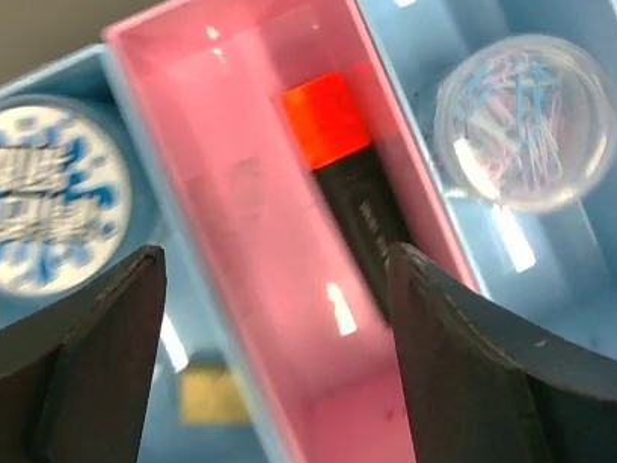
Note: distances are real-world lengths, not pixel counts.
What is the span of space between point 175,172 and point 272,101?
7.7 centimetres

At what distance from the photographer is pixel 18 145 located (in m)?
0.172

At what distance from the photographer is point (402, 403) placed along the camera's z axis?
23.2cm

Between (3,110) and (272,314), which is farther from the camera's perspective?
(272,314)

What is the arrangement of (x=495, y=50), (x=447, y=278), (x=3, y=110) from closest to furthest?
(x=447, y=278), (x=3, y=110), (x=495, y=50)

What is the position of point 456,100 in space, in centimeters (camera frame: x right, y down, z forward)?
(5.0, -4.5, 20.2)

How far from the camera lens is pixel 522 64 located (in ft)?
0.674

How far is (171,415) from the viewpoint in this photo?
256 millimetres

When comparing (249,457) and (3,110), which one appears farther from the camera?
(249,457)

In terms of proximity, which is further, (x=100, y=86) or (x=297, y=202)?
(x=297, y=202)

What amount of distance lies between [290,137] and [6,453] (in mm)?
192

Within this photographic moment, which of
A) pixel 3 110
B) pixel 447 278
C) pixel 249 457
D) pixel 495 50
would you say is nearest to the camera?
pixel 447 278

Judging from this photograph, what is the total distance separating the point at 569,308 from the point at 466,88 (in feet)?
0.363

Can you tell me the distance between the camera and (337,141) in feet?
0.765

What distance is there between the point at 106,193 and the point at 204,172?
66 millimetres

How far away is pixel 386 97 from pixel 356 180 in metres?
0.059

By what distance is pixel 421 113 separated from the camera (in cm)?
24.2

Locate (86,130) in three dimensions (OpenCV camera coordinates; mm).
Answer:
(-67, -30, 172)

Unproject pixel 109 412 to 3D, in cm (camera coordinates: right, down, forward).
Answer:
(-3.5, 3.2, 10.4)

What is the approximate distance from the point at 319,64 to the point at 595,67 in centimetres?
10.2

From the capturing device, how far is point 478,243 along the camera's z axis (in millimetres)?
254

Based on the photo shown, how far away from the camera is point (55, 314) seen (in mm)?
97

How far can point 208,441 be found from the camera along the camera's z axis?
0.840 feet
